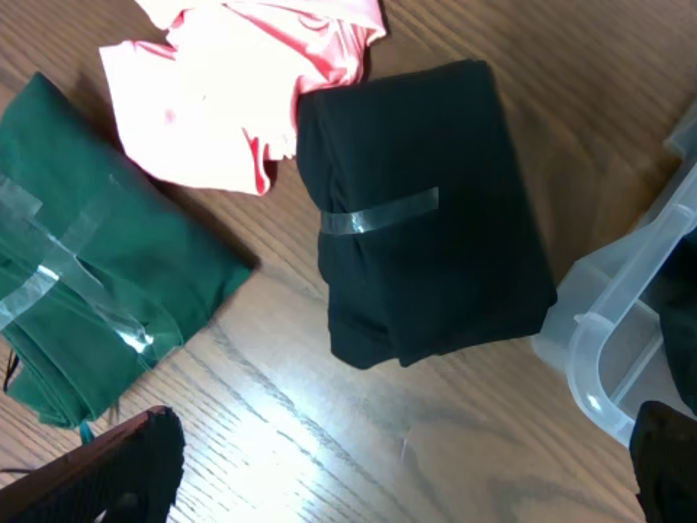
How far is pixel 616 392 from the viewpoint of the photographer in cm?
29.5

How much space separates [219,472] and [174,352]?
0.273 ft

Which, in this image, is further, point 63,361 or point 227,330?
point 227,330

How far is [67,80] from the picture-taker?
13.41 inches

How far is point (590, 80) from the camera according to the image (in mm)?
314

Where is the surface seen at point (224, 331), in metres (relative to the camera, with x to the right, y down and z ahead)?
(-0.081, 0.046, 0.320)

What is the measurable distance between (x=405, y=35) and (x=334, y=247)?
0.164 m

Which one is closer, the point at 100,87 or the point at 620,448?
the point at 620,448

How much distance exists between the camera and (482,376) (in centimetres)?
30.4

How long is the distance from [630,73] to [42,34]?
410 mm

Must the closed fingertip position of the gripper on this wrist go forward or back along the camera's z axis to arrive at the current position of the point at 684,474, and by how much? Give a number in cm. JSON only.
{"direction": "back", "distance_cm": 2.3}

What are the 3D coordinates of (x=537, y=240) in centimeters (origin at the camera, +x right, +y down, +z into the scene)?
(11.7, -1.3, 28.0)

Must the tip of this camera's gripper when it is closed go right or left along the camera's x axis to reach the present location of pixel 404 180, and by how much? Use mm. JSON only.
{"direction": "right", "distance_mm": 24}

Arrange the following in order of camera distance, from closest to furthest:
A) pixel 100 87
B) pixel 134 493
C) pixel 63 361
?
pixel 134 493 → pixel 63 361 → pixel 100 87

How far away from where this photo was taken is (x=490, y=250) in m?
0.273

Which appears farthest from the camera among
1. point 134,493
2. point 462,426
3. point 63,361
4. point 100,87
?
point 100,87

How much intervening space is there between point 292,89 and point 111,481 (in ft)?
0.812

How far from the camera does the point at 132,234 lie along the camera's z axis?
0.956ft

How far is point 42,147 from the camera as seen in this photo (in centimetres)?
29.3

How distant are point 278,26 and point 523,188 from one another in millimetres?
178

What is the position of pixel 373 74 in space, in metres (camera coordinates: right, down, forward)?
(0.018, -0.129, 0.326)

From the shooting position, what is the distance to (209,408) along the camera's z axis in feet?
1.038

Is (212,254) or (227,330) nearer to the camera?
(212,254)

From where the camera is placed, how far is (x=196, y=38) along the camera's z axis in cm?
29.4

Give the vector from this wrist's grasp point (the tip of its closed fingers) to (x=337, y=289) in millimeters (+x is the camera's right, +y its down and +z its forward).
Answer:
(-15, -17, 192)

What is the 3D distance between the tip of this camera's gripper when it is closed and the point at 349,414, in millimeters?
225

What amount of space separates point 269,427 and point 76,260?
0.153 m
